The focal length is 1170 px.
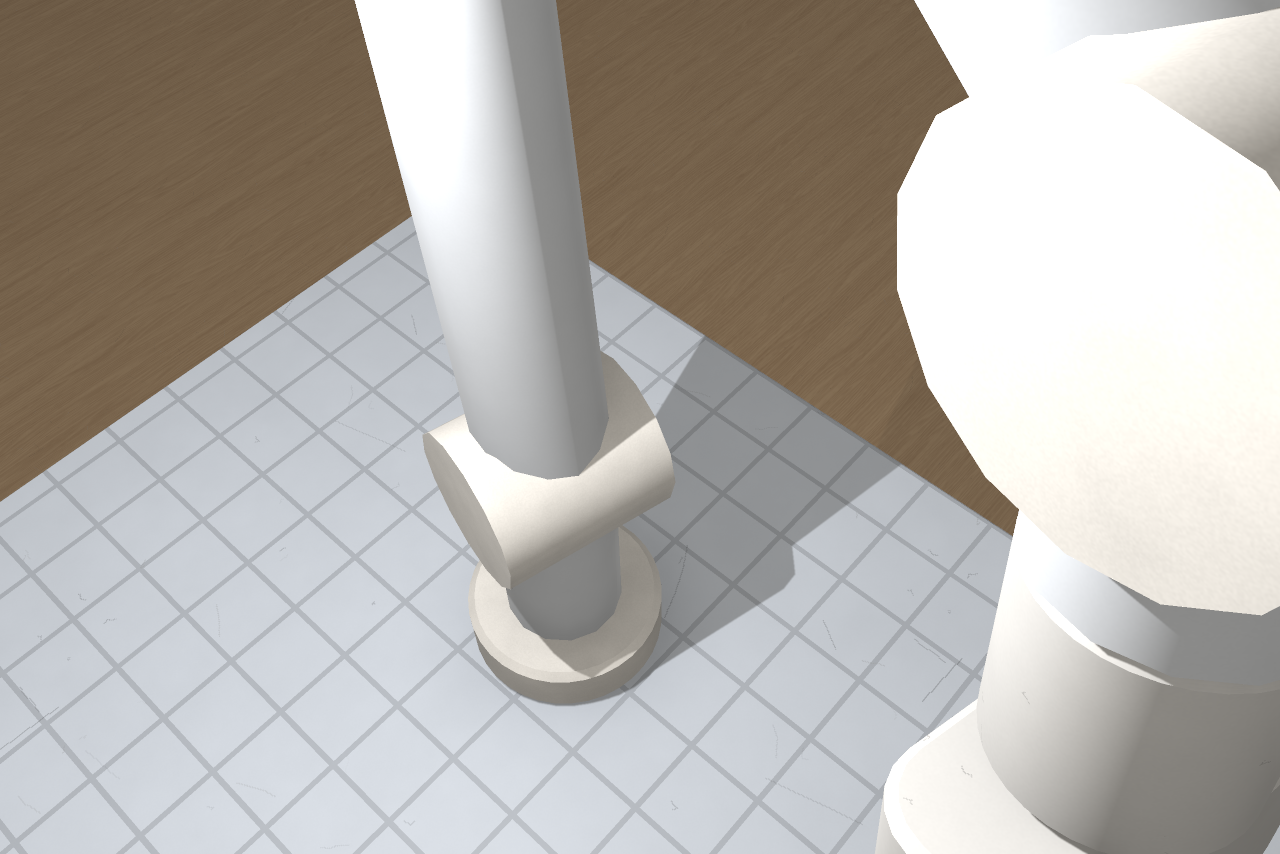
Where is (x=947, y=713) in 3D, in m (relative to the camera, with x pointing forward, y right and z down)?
(0.635, 0.166, 0.155)

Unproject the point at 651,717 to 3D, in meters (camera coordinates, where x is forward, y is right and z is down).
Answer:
(0.635, 0.006, 0.157)

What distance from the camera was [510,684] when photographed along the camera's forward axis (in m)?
0.64

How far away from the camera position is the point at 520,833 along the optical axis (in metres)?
0.60

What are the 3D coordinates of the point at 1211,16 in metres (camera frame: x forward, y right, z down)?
(0.147, 0.071, -0.051)

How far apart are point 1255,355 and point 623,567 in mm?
526

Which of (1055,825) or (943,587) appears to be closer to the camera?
(1055,825)

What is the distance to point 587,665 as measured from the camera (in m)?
0.62

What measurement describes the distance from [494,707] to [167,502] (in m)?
0.25

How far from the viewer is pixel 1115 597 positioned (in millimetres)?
198

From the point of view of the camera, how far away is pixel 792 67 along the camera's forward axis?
2.13m

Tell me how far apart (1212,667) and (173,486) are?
0.66m

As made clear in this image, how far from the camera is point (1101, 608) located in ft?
0.66

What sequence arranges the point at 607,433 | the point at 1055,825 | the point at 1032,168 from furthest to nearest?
the point at 607,433
the point at 1055,825
the point at 1032,168

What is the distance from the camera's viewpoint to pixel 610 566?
0.59m

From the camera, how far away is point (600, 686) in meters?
0.63

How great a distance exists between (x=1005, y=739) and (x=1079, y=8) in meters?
0.15

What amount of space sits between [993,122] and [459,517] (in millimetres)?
429

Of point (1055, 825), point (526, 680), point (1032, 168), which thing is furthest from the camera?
point (526, 680)

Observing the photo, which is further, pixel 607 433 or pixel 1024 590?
pixel 607 433

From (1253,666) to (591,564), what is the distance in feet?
1.30

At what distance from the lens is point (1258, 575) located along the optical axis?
15.5cm
